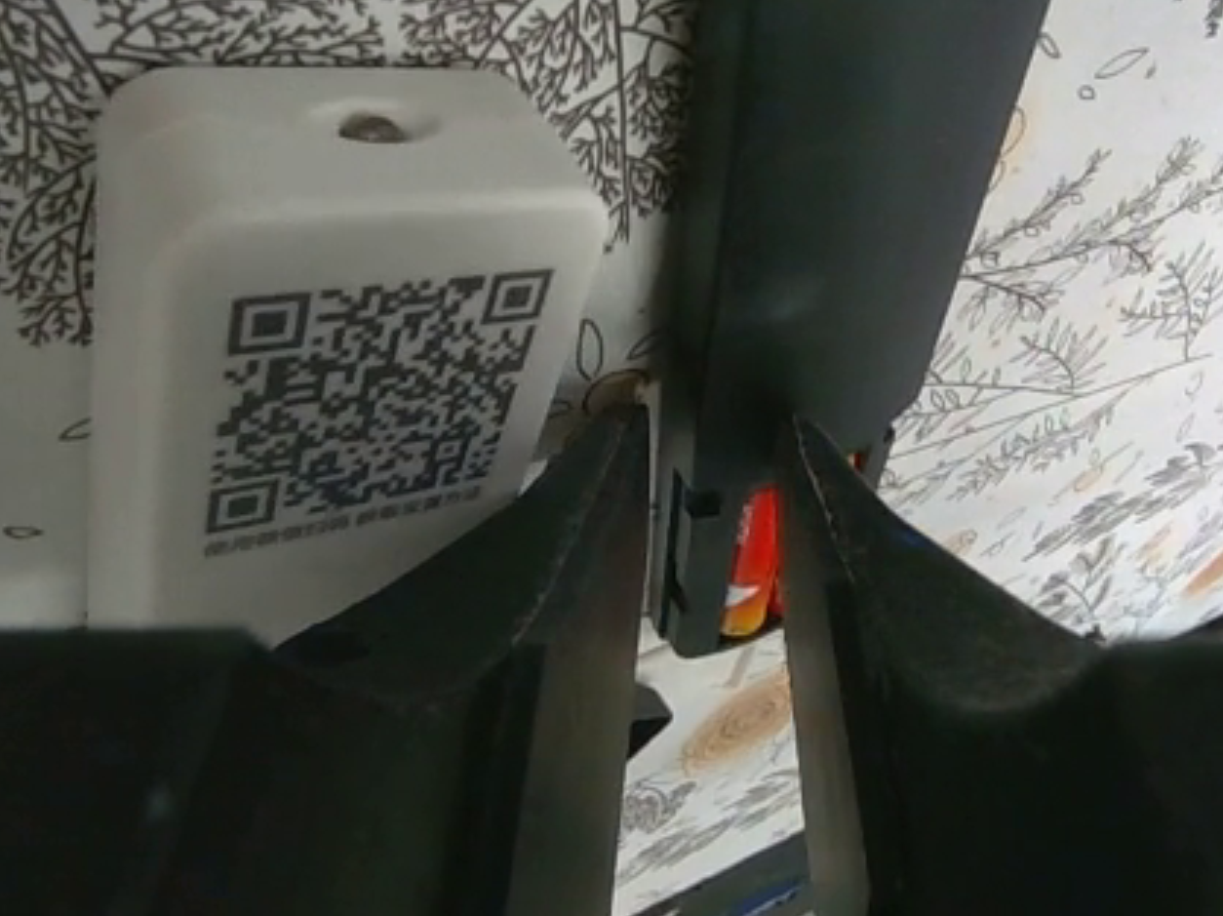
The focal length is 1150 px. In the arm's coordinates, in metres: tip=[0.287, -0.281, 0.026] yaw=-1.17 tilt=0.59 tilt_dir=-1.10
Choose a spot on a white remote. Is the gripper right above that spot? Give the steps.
White remote: pixel (349, 258)
Where the gripper would land: (709, 439)
Gap right in the image ≈ -0.037 m
Gap up in the image ≈ 0.064 m
Image right, in the arm's axes = (cos(yaw), sin(yaw)) = (cos(-1.17), sin(-1.17)) = (0.390, -0.921)
Image up, in the arm's axes = (-sin(yaw), cos(yaw)) = (0.921, 0.390)
Move = gap right * image right + gap up * image up = -0.037 * (0.390, -0.921) + 0.064 * (0.921, 0.390) = (0.045, 0.059) m
New position = tip + move = (0.287, -0.281) + (0.045, 0.059) = (0.332, -0.222) m
Length of the move = sqrt(0.045^2 + 0.059^2) = 0.074 m
Lined up (within 0.02 m)? 0.074 >= 0.02, so no
